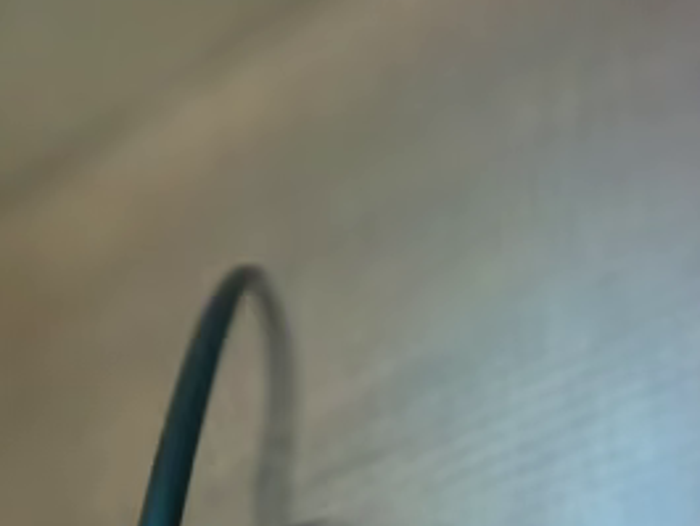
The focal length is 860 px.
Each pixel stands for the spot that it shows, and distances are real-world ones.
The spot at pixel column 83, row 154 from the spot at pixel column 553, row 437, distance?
0.379 meters.

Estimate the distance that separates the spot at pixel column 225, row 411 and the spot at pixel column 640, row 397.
0.222 meters.

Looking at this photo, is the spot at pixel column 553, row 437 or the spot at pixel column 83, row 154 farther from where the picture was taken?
The spot at pixel column 83, row 154.

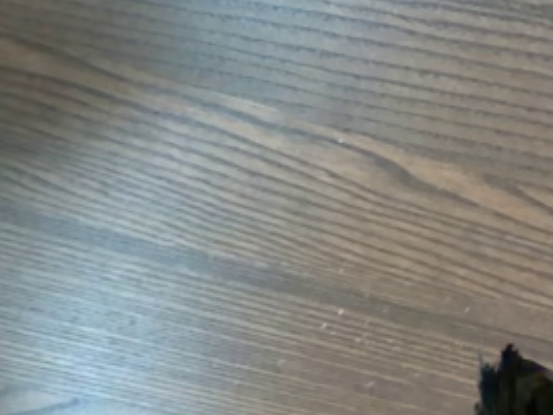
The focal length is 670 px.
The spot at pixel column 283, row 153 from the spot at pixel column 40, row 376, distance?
0.156 meters.

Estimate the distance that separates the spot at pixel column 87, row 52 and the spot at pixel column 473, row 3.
0.162 meters.

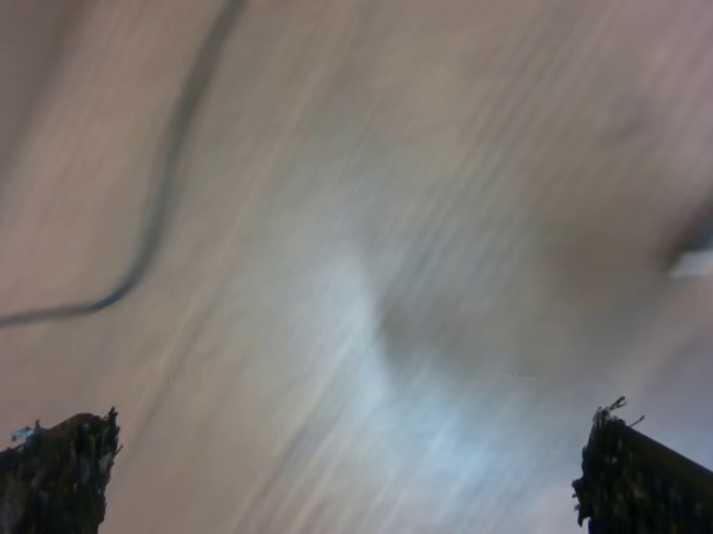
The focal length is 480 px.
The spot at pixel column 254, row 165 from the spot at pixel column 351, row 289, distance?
0.089 meters.

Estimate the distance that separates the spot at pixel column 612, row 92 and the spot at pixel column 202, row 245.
0.227 meters.

